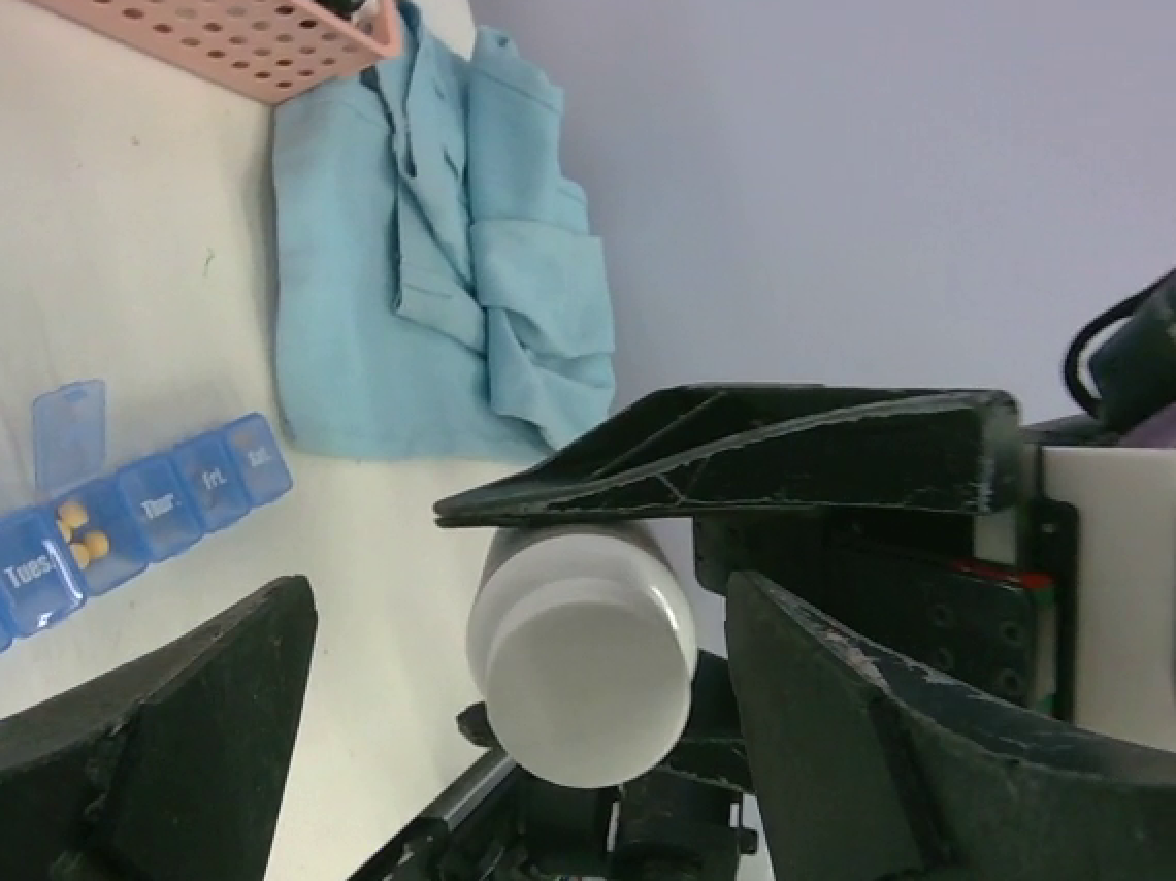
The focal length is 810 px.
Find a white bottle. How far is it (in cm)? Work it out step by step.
Position in the image: (582, 653)
Endpoints: (577, 526), (586, 786)
Size in the image = sqrt((586 - 577)**2 + (786 - 526)**2) = 260 px
Real size ~ 5.2 cm
Distance from the camera = focal length * real size / size in the image = 810 * 5.2 / 260 = 16.2 cm
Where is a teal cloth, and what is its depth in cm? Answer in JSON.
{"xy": [444, 308], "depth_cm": 52.7}
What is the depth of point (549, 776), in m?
0.156
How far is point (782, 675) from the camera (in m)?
0.111
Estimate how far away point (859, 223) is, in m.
0.630
